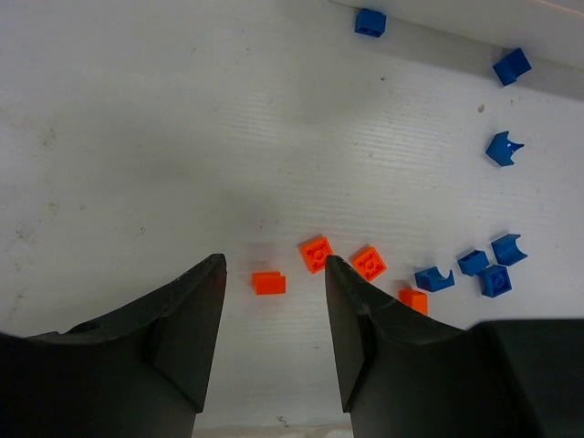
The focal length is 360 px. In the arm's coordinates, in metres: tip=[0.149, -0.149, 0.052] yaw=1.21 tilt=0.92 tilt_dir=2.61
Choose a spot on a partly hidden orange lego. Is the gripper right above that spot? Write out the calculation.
Partly hidden orange lego: pixel (315, 251)
Where the gripper would land: (263, 254)
Gap right in the picture ≈ 0.028 m
Gap up in the picture ≈ 0.001 m
Picture right, in the arm's axes = (cos(yaw), sin(yaw)) = (cos(1.21), sin(1.21)) = (0.353, 0.936)
Picture up, in the arm's axes = (-sin(yaw), cos(yaw)) = (-0.936, 0.353)
Move = gap right × picture right + gap up × picture up = 0.028 × (0.353, 0.936) + 0.001 × (-0.936, 0.353) = (0.009, 0.027) m
New position = tip + move = (0.149, -0.149) + (0.009, 0.027) = (0.158, -0.122) m
Distance to move = √(0.009² + 0.027²) = 0.028 m
Lined up (within 0.02 m)? 0.028 ≥ 0.02, so no
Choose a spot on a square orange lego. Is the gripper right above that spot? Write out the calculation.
Square orange lego: pixel (368, 262)
Where the gripper would land: (263, 254)
Gap right in the picture ≈ 0.061 m
Gap up in the picture ≈ -0.006 m
Picture right, in the arm's axes = (cos(yaw), sin(yaw)) = (cos(1.21), sin(1.21)) = (0.353, 0.936)
Picture up, in the arm's axes = (-sin(yaw), cos(yaw)) = (-0.936, 0.353)
Move = gap right × picture right + gap up × picture up = 0.061 × (0.353, 0.936) + (-0.006) × (-0.936, 0.353) = (0.027, 0.055) m
New position = tip + move = (0.149, -0.149) + (0.027, 0.055) = (0.176, -0.094) m
Distance to move = √(0.027² + 0.055²) = 0.061 m
Lined up (within 0.02 m)? 0.061 ≥ 0.02, so no
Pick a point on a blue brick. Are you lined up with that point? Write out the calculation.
Blue brick: pixel (370, 23)
Where the gripper would land: (263, 254)
Gap right in the picture ≈ 0.061 m
Gap up in the picture ≈ 0.132 m
Picture right, in the arm's axes = (cos(yaw), sin(yaw)) = (cos(1.21), sin(1.21)) = (0.353, 0.936)
Picture up, in the arm's axes = (-sin(yaw), cos(yaw)) = (-0.936, 0.353)
Move = gap right × picture right + gap up × picture up = 0.061 × (0.353, 0.936) + 0.132 × (-0.936, 0.353) = (-0.102, 0.104) m
New position = tip + move = (0.149, -0.149) + (-0.102, 0.104) = (0.047, -0.045) m
Distance to move = √((-0.102)² + 0.104²) = 0.146 m
Lined up (within 0.02 m)? 0.146 ≥ 0.02, so no
